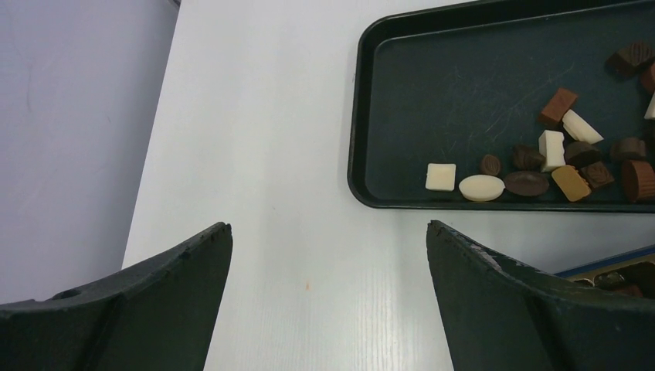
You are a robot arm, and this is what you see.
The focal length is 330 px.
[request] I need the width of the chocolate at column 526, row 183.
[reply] 2.3 cm
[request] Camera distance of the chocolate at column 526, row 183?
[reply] 30.6 cm
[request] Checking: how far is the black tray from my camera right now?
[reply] 37.9 cm
